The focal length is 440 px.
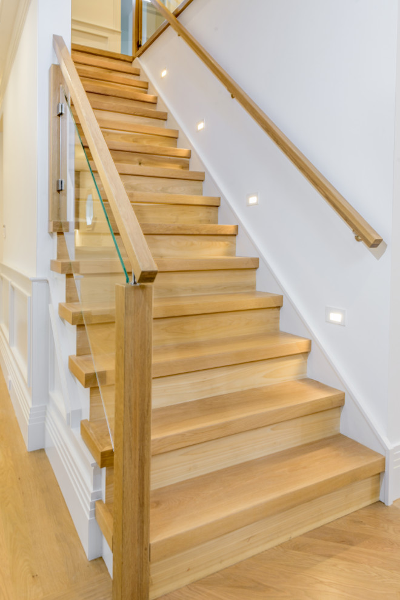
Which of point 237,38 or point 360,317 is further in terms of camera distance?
point 237,38

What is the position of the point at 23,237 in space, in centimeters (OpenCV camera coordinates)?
(-111, -39, 276)

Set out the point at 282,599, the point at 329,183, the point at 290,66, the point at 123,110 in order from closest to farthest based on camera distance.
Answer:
the point at 282,599
the point at 329,183
the point at 290,66
the point at 123,110

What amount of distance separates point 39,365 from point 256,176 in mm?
1732

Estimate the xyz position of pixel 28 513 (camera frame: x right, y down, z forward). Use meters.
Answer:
(-0.70, 0.87, 1.79)

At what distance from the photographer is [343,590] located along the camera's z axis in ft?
4.57

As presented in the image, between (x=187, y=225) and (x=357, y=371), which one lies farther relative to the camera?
(x=187, y=225)

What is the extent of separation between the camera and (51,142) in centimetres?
223

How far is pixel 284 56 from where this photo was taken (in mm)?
2508

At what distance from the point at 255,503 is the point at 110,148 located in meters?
2.58

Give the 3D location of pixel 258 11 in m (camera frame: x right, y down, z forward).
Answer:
(0.37, -1.82, 2.75)

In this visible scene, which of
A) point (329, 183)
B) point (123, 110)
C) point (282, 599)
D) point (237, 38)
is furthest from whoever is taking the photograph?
point (123, 110)

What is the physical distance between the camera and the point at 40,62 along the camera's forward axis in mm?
2299

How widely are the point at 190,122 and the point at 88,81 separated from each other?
1.19m

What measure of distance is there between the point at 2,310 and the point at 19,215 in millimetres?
1443

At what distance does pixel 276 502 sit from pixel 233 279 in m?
1.41

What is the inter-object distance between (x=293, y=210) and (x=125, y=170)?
4.03 ft

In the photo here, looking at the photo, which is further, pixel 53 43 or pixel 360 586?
pixel 53 43

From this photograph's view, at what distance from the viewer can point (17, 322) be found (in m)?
3.09

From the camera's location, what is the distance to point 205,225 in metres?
2.83

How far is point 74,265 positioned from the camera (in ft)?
6.24

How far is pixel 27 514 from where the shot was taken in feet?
5.83

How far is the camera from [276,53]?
2.59 m
